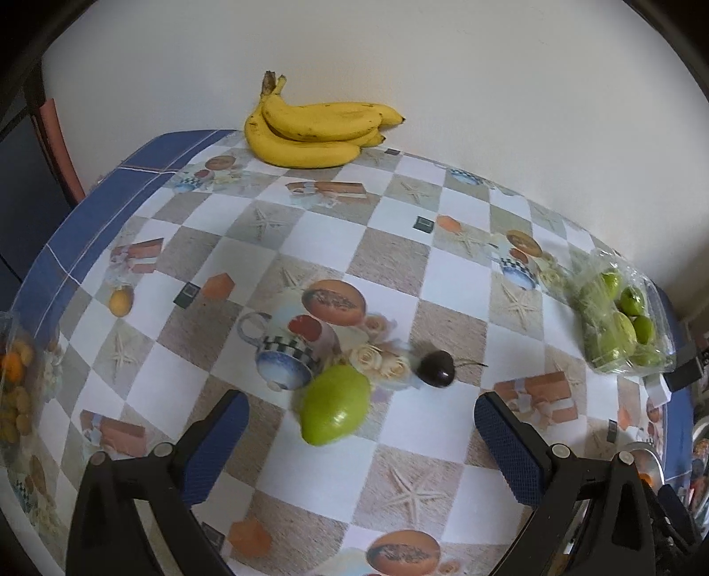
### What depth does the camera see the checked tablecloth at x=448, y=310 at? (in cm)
The checked tablecloth at x=448, y=310 sits about 22.4 cm away.

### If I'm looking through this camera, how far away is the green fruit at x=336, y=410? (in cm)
The camera is 14.7 cm from the green fruit at x=336, y=410.

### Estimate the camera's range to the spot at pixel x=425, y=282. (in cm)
I'd estimate 23.6 cm.

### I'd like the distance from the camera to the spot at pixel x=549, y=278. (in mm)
The camera is 258 mm from the spot at pixel x=549, y=278.

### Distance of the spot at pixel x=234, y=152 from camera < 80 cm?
Yep.

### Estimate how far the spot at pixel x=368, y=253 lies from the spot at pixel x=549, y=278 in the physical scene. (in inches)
About 8.4 in.

